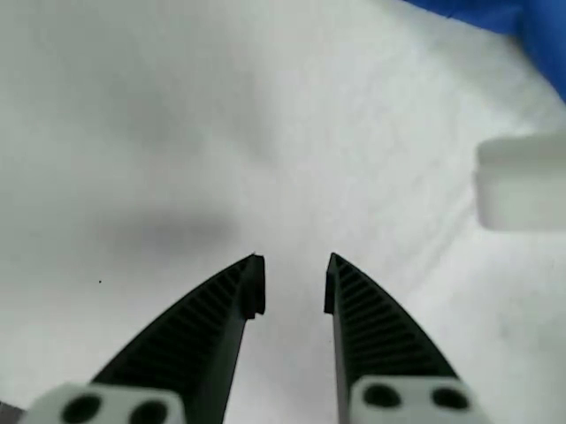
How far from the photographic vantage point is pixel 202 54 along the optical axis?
0.138m

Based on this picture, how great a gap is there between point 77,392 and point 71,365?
139 millimetres

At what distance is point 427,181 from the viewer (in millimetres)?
153

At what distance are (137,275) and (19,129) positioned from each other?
0.072 m

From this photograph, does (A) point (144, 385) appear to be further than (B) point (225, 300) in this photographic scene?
No

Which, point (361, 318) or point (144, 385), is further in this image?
point (361, 318)

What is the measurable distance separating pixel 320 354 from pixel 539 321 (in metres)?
0.098

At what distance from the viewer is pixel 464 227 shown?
16.0cm

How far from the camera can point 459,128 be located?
14.6 cm

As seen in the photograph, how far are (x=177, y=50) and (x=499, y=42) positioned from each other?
0.358ft

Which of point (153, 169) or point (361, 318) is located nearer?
point (361, 318)

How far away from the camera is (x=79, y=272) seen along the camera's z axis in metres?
0.173

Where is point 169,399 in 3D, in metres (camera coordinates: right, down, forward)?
(-0.021, 0.034, 0.072)

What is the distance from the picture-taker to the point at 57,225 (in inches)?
6.47

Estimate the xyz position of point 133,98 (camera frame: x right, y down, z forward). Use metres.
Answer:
(-0.054, -0.041, 0.145)

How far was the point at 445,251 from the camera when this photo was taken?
164 mm

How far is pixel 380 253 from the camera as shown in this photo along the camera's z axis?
0.543 ft

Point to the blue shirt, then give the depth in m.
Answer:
[531, 26], 0.122 m
